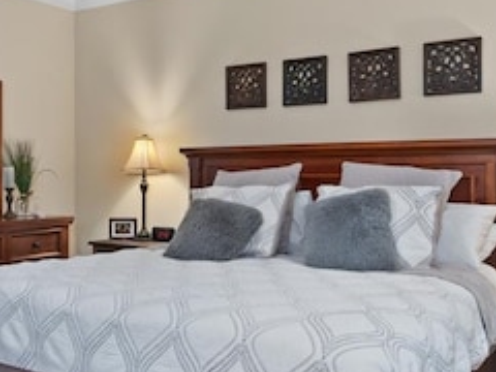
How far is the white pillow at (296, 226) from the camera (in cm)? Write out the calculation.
Opposite edges: (306, 189), (286, 254)
True size ≈ 38.4 cm
Apparent size = √((306 - 286)² + (254 - 189)²) = 68 px
Focal length ≈ 650 px
Depth = focal length · true size / apparent size = 650 · 38.4 / 68 = 367.1 cm
